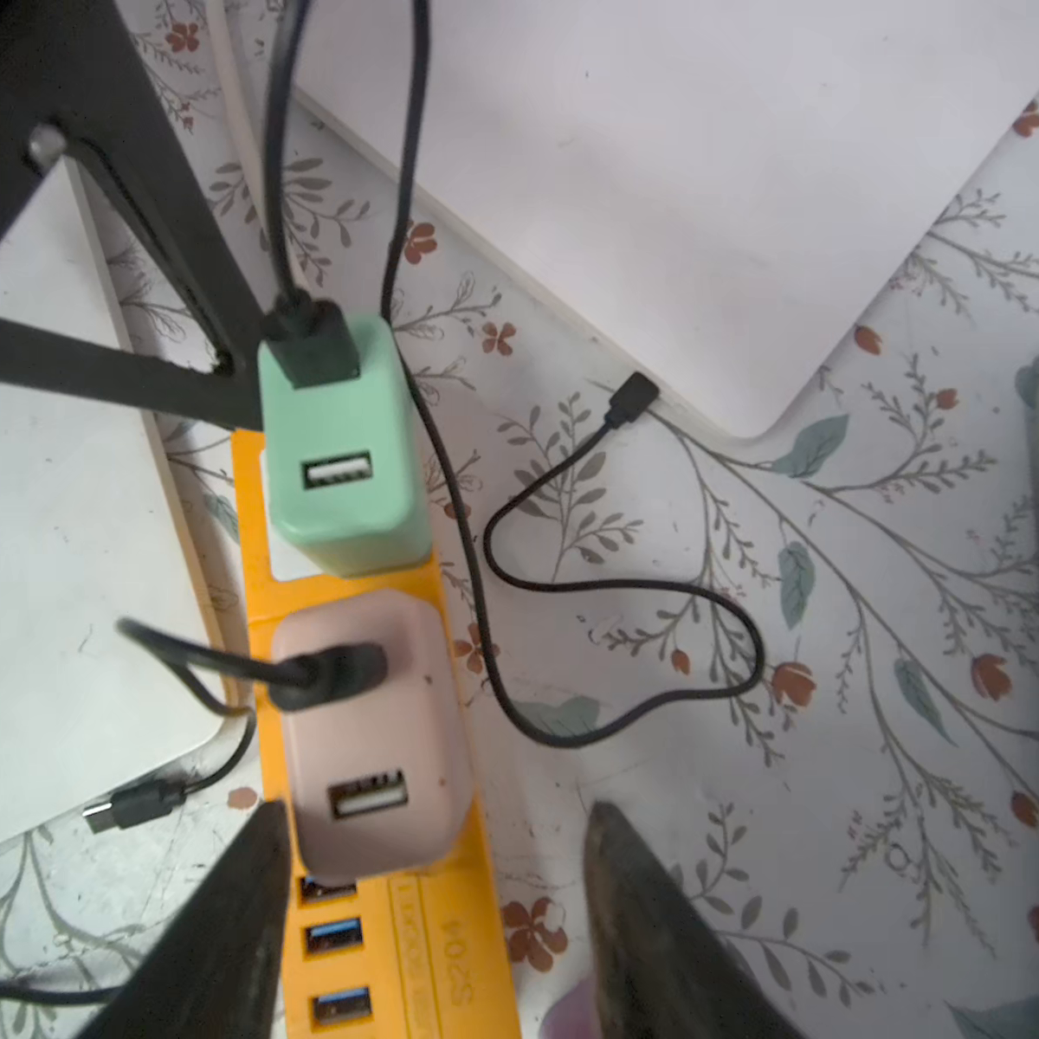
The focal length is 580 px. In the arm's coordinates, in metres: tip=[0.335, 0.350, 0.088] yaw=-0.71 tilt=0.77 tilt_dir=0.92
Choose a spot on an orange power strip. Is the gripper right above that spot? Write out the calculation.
Orange power strip: pixel (404, 953)
Spot straight below the gripper: (440, 840)
Error right in the picture ≈ -0.009 m
Error up in the picture ≈ -0.028 m
Picture right, in the arm's axes = (cos(yaw), sin(yaw)) = (cos(-0.71), sin(-0.71)) = (0.758, -0.652)
Picture up, in the arm's axes = (-sin(yaw), cos(yaw)) = (0.652, 0.758)
Move = error right * picture right + error up * picture up = -0.009 * (0.758, -0.652) + (-0.028) * (0.652, 0.758) = (-0.025, -0.015) m
New position = tip + move = (0.335, 0.350) + (-0.025, -0.015) = (0.310, 0.335) m
Distance to move = sqrt((-0.025)^2 + (-0.015)^2) = 0.029 m
Lined up (within 0.02 m)? 0.029 >= 0.02, so no
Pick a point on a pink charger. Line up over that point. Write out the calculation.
Pink charger: pixel (367, 745)
Spot straight below the gripper: (440, 840)
Error right in the picture ≈ -0.011 m
Error up in the picture ≈ 0.014 m
Picture right, in the arm's axes = (cos(yaw), sin(yaw)) = (cos(-0.71), sin(-0.71)) = (0.758, -0.652)
Picture up, in the arm's axes = (-sin(yaw), cos(yaw)) = (0.652, 0.758)
Move = error right * picture right + error up * picture up = -0.011 * (0.758, -0.652) + 0.014 * (0.652, 0.758) = (0.001, 0.018) m
New position = tip + move = (0.335, 0.350) + (0.001, 0.018) = (0.336, 0.368) m
Distance to move = sqrt(0.001^2 + 0.018^2) = 0.018 m
Lined up to begin with (within 0.02 m)? 0.018 < 0.02, so yes
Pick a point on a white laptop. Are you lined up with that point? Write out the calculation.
White laptop: pixel (691, 180)
Spot straight below the gripper: (440, 840)
Error right in the picture ≈ 0.077 m
Error up in the picture ≈ 0.170 m
Picture right, in the arm's axes = (cos(yaw), sin(yaw)) = (cos(-0.71), sin(-0.71)) = (0.758, -0.652)
Picture up, in the arm's axes = (-sin(yaw), cos(yaw)) = (0.652, 0.758)
Move = error right * picture right + error up * picture up = 0.077 * (0.758, -0.652) + 0.170 * (0.652, 0.758) = (0.169, 0.079) m
New position = tip + move = (0.335, 0.350) + (0.169, 0.079) = (0.504, 0.429) m
Distance to move = sqrt(0.169^2 + 0.079^2) = 0.187 m
Lined up (within 0.02 m)? 0.187 >= 0.02, so no
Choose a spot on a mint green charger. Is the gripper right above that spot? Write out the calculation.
Mint green charger: pixel (342, 450)
Spot straight below the gripper: (440, 840)
Error right in the picture ≈ -0.017 m
Error up in the picture ≈ 0.059 m
Picture right, in the arm's axes = (cos(yaw), sin(yaw)) = (cos(-0.71), sin(-0.71)) = (0.758, -0.652)
Picture up, in the arm's axes = (-sin(yaw), cos(yaw)) = (0.652, 0.758)
Move = error right * picture right + error up * picture up = -0.017 * (0.758, -0.652) + 0.059 * (0.652, 0.758) = (0.026, 0.056) m
New position = tip + move = (0.335, 0.350) + (0.026, 0.056) = (0.361, 0.406) m
Distance to move = sqrt(0.026^2 + 0.056^2) = 0.062 m
Lined up (within 0.02 m)? 0.062 >= 0.02, so no
